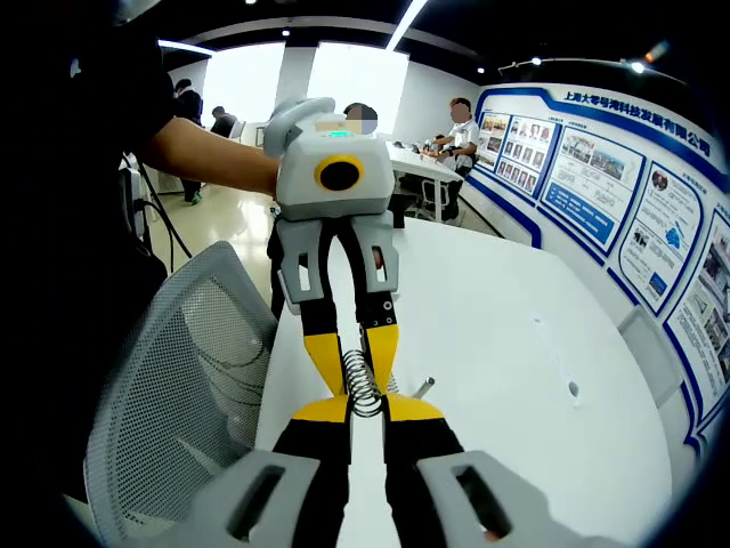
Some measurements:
How long would a straight line from point 546,208 to point 526,372 be (centimeters)? Number only. 271
The small metal pin near 424,389 and point 418,195: which one is nearer to the camera? small metal pin near 424,389
Checking: how far is point 526,372 from my camera right now (centimeters)? Number only. 38
I want to know how far point 472,125 is from the camera. In centimeters, please. Number only. 206
distance from camera to point 423,190 (centimeters)? Number only. 236
How far from the camera would you say point 546,208 is (centimeters)? Number only. 215
How long would a straight line from the small metal pin near 424,389 to point 418,195 be (centimeters)? Number only. 254
